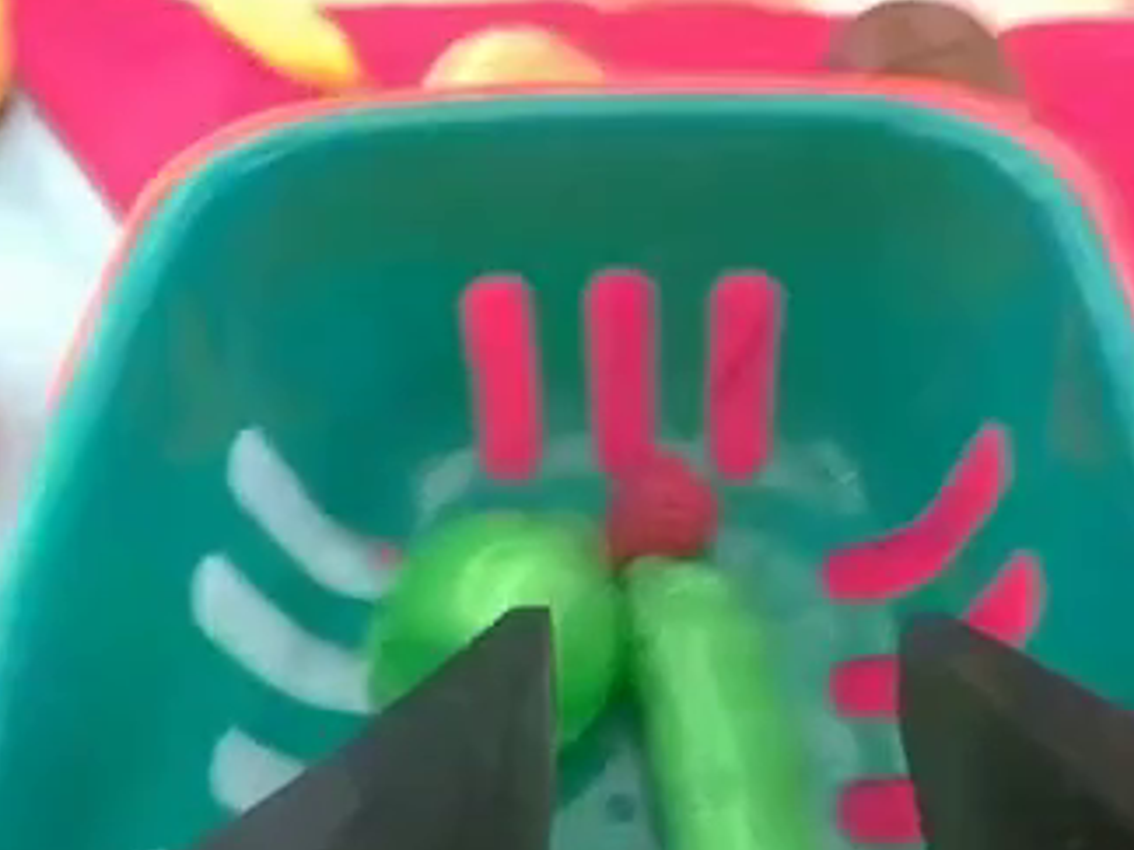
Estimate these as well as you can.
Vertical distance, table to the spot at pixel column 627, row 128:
9 centimetres
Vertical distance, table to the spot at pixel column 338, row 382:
4 centimetres
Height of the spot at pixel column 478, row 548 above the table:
5 centimetres
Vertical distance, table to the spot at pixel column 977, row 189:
9 centimetres
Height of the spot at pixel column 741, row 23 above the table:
0 centimetres
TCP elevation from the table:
13 centimetres
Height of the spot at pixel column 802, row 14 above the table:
0 centimetres
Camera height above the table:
24 centimetres
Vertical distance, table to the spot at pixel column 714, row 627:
3 centimetres
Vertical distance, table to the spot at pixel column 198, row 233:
9 centimetres
